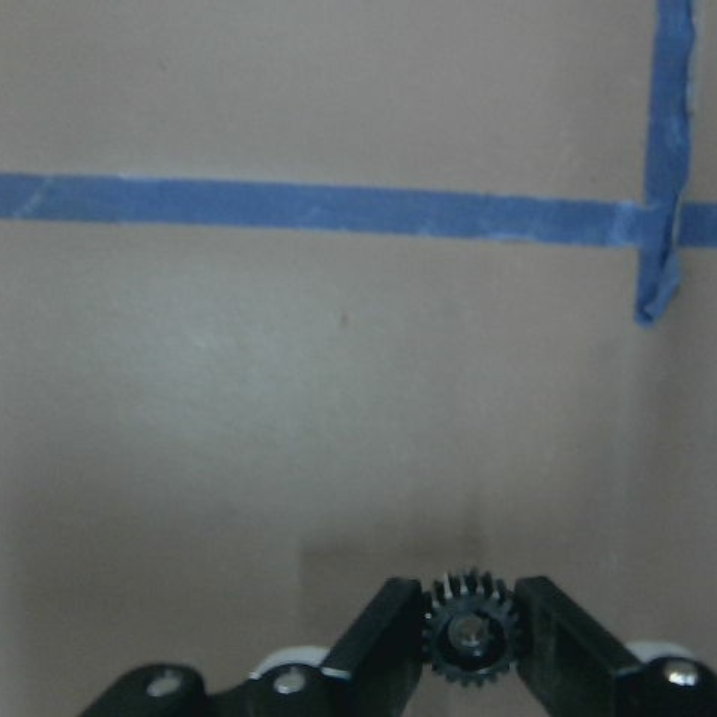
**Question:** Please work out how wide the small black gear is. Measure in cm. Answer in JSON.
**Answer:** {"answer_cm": 1.8}

